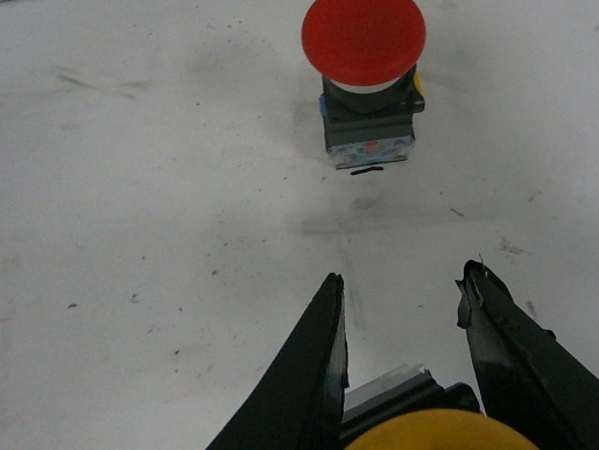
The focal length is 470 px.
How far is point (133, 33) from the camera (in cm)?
24.2
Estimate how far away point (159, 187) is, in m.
0.21
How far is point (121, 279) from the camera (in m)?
0.20
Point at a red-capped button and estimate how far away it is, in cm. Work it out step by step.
Position in the image: (364, 27)
Endpoints: (302, 34), (424, 34)
Size in pixels = 424 − 302 = 122 px
Physical size ≈ 3.7 cm
Depth = focal length × physical size ÷ size in pixels = 470 × 3.7 ÷ 122 = 14.3 cm
